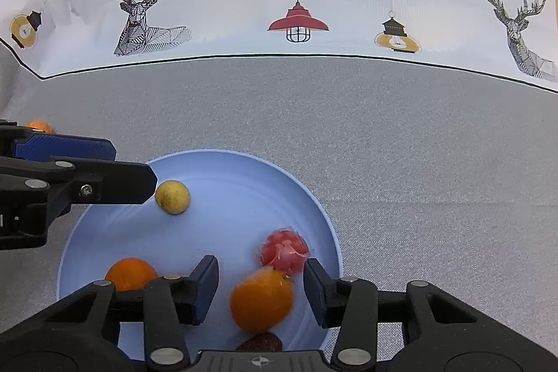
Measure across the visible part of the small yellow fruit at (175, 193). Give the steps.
Physical size ~ 2.6 cm
Opposite edges: (161, 208), (185, 185)
Apparent size = sqrt((185 - 161)**2 + (208 - 185)**2) = 33 px
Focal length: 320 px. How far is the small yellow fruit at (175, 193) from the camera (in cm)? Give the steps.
Depth = focal length * physical size / apparent size = 320 * 2.6 / 33 = 25.2 cm
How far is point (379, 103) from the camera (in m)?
0.308
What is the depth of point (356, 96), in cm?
31.6
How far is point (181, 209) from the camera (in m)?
0.239
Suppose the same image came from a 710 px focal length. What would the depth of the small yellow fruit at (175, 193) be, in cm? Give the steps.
Depth = focal length * physical size / apparent size = 710 * 2.6 / 33 = 55.9 cm
